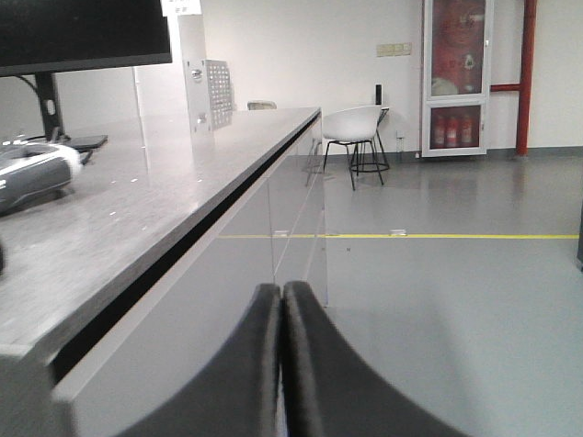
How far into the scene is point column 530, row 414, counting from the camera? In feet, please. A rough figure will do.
5 ft
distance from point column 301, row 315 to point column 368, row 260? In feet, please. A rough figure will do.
9 ft
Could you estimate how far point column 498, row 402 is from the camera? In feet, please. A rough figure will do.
5 ft
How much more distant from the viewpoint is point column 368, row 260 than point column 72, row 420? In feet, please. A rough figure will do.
8 ft
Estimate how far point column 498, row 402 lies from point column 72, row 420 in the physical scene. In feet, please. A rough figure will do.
5 ft
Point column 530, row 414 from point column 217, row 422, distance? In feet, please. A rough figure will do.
6 ft
